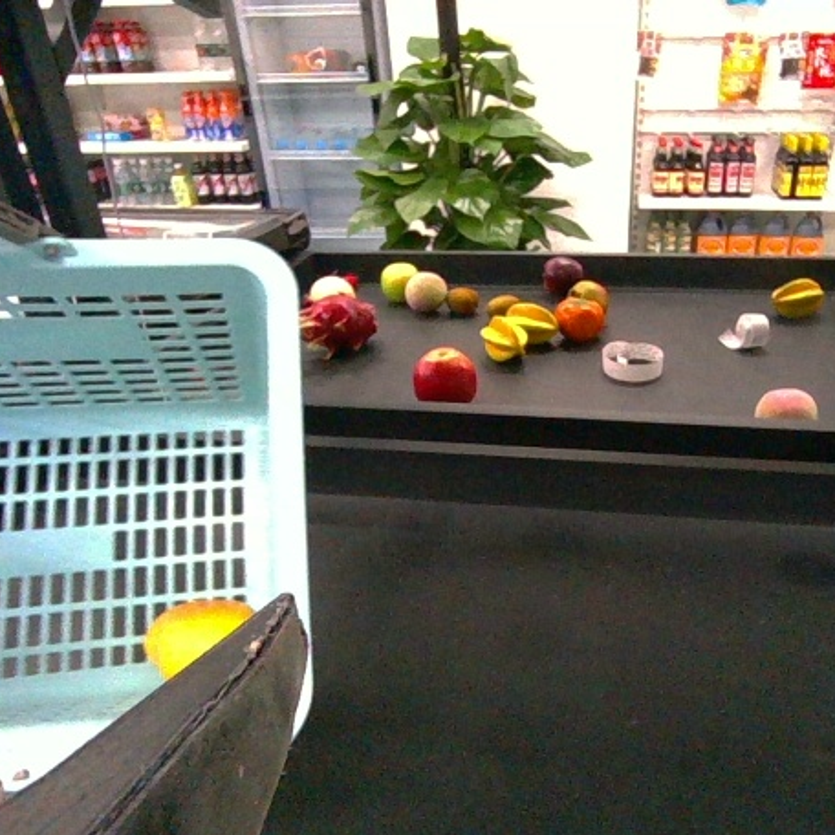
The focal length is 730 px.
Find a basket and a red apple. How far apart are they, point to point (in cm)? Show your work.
Basket: at (107, 531), depth ≈ 52.4 cm
Red apple: at (447, 376), depth ≈ 105.6 cm
Gap across the image ≈ 25.0 cm
Depth gap = 105.6 − 52.4 = 53.2 cm
Total distance = √(gap across the image² + depth gap²) = √(25.0² + 53.2²) = 58.8 cm
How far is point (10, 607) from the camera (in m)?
0.511
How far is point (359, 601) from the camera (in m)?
0.718
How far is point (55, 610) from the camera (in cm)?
50.6
